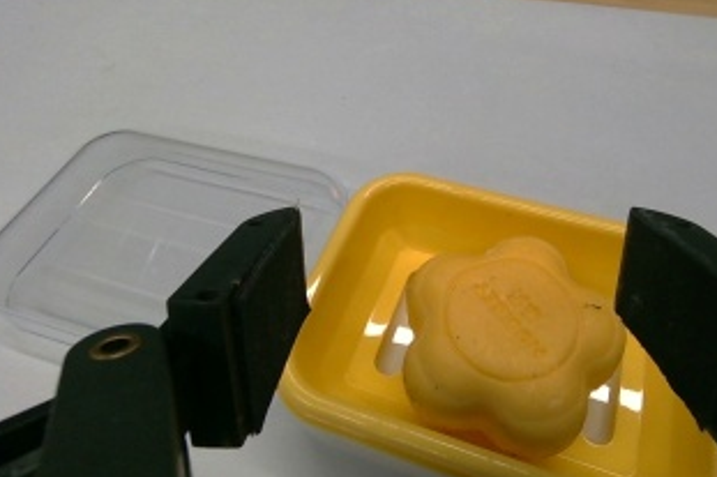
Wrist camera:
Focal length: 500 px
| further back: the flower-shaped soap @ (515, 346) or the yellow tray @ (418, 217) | The yellow tray. |
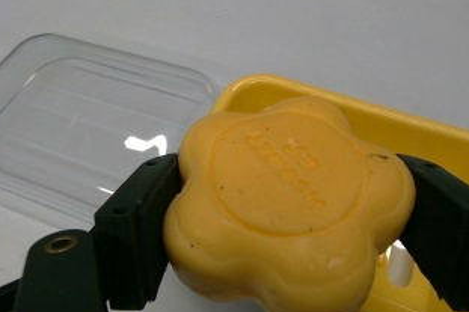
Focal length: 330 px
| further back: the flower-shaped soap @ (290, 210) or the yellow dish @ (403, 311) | The yellow dish. |
